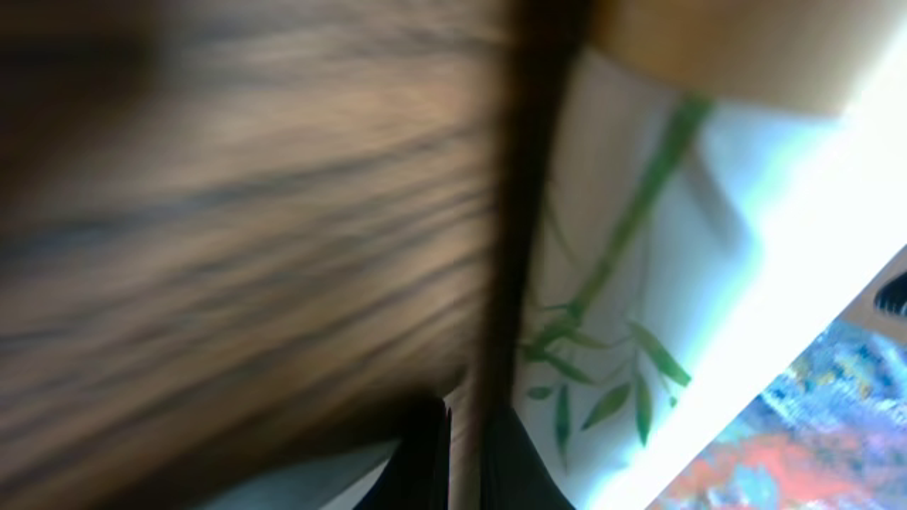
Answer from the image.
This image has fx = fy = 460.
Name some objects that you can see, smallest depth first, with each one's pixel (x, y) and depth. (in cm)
brown wooden board: [237, 237], 4.7 cm
white bamboo-print cup: [690, 244], 6.1 cm
colorful patterned cloth: [829, 431], 74.9 cm

